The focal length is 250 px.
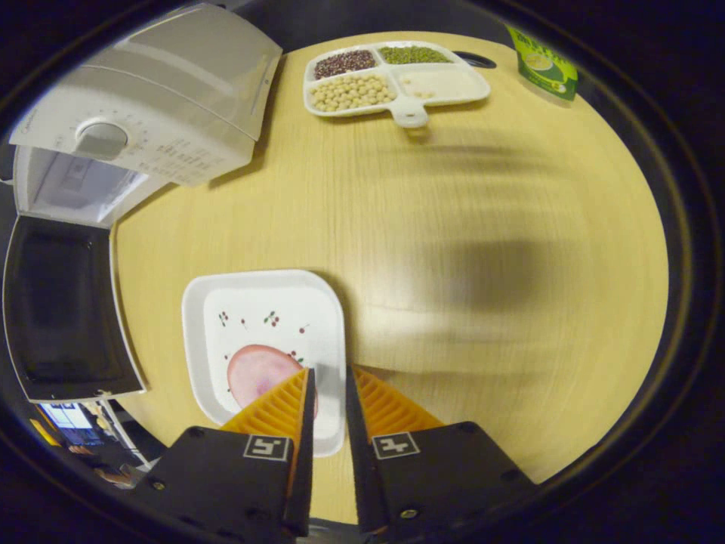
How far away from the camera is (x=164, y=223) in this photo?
21.3cm

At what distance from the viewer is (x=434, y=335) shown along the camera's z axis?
0.436 ft

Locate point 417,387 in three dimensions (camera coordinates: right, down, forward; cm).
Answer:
(3.7, 8.0, 13.3)

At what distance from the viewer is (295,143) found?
6.58 inches

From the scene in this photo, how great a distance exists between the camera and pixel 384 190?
5.75 inches

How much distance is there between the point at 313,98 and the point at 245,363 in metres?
0.25

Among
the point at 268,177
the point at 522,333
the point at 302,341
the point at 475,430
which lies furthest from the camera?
the point at 268,177

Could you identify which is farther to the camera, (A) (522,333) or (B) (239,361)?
(B) (239,361)

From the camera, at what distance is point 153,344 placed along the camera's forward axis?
0.21 m

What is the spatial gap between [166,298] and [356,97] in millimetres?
293

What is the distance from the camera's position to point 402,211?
0.14 metres

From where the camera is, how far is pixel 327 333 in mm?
146

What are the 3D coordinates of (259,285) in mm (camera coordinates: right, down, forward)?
(-69, 11, 153)

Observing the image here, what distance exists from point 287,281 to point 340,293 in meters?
0.04

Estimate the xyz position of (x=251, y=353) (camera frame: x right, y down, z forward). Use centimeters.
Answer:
(-7.6, 6.6, 14.9)

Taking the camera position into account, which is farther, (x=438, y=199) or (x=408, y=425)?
(x=438, y=199)

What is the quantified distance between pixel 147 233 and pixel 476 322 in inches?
14.84

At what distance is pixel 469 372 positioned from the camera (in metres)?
0.12

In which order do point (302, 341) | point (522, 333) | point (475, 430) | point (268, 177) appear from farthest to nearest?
point (268, 177) → point (302, 341) → point (522, 333) → point (475, 430)

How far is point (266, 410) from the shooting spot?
0.09m

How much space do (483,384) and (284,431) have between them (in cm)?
11.7

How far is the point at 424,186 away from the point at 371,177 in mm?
35
